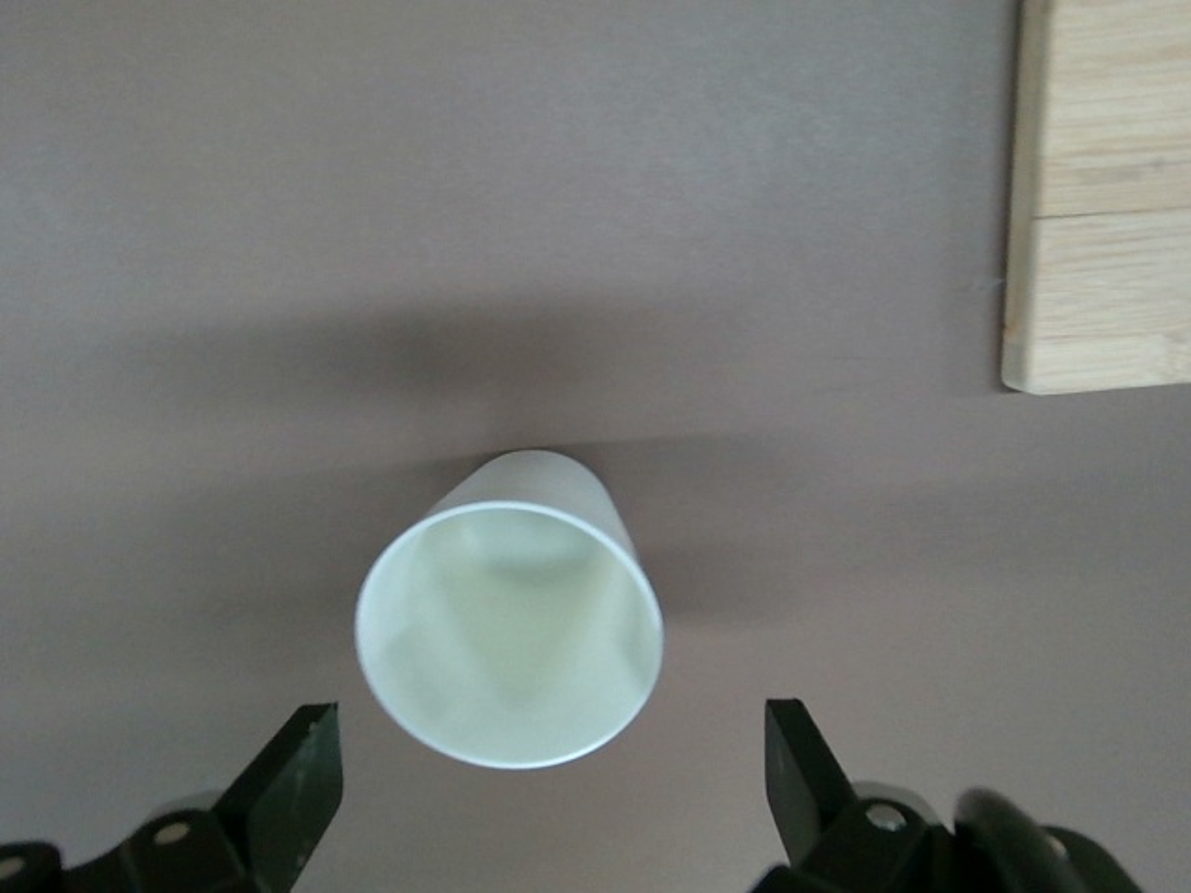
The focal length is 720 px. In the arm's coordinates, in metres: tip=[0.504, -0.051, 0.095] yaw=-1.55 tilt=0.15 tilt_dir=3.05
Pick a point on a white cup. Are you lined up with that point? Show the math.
White cup: pixel (510, 618)
Where the gripper would land: (570, 548)
Offset right in the image ≈ -0.019 m
Offset up in the image ≈ -0.017 m
Image right, in the arm's axes = (cos(yaw), sin(yaw)) = (cos(-1.55), sin(-1.55)) = (0.021, -1.000)
Image up, in the arm's axes = (-sin(yaw), cos(yaw)) = (1.000, 0.021)
Move = offset right * image right + offset up * image up = -0.019 * (0.021, -1.000) + (-0.017) * (1.000, 0.021) = (-0.017, 0.019) m
New position = tip + move = (0.504, -0.051) + (-0.017, 0.019) = (0.487, -0.032) m
Distance to move = sqrt((-0.017)^2 + 0.019^2) = 0.025 m
Lined up (within 0.02 m)? 0.025 >= 0.02, so no
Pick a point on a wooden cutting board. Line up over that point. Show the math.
Wooden cutting board: pixel (1098, 306)
Where the gripper would land: (570, 548)
Offset right in the image ≈ 0.167 m
Offset up in the image ≈ 0.084 m
Image right, in the arm's axes = (cos(yaw), sin(yaw)) = (cos(-1.55), sin(-1.55)) = (0.021, -1.000)
Image up, in the arm's axes = (-sin(yaw), cos(yaw)) = (1.000, 0.021)
Move = offset right * image right + offset up * image up = 0.167 * (0.021, -1.000) + 0.084 * (1.000, 0.021) = (0.088, -0.165) m
New position = tip + move = (0.504, -0.051) + (0.088, -0.165) = (0.592, -0.216) m
Distance to move = sqrt(0.088^2 + (-0.165)^2) = 0.187 m
Lined up before the move (within 0.02 m)? 0.187 >= 0.02, so no
